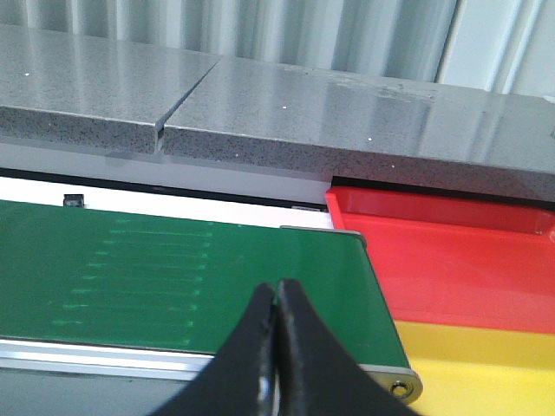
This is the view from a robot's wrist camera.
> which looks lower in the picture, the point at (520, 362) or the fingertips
the point at (520, 362)
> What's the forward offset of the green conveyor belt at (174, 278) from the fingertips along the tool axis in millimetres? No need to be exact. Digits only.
162
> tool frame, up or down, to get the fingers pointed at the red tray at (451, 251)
down
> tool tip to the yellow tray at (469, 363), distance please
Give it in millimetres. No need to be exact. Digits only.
298
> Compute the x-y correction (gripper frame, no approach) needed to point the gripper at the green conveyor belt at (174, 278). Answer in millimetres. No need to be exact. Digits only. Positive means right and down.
[-74, 87]
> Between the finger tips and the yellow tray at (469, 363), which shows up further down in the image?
the yellow tray at (469, 363)
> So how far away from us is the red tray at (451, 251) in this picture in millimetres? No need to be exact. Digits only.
512
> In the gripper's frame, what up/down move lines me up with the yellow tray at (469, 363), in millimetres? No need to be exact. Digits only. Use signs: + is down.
178
